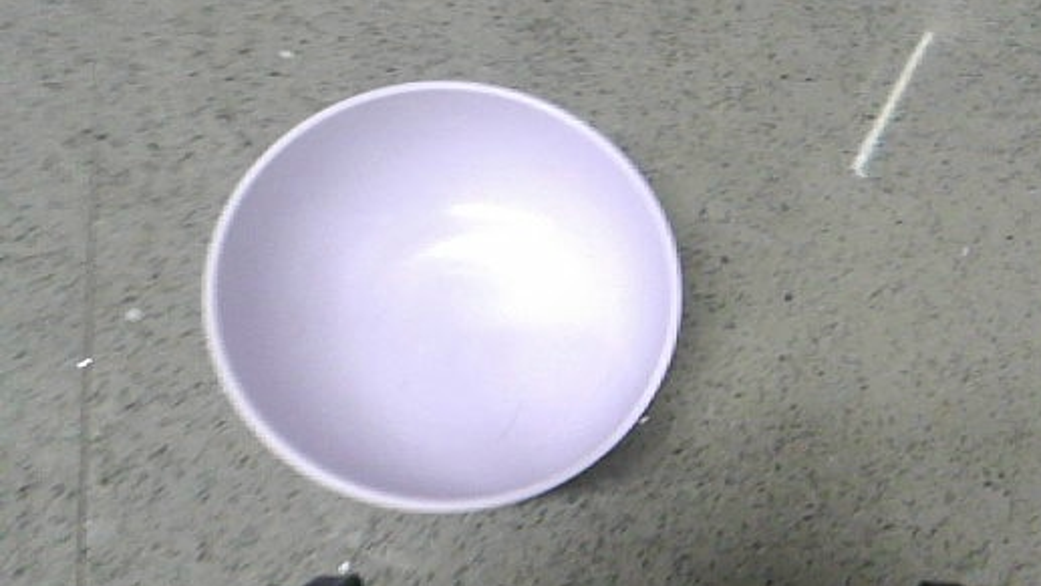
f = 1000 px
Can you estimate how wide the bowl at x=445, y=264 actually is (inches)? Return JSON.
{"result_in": 5.2}

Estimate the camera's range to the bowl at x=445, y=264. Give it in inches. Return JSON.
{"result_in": 13.2}

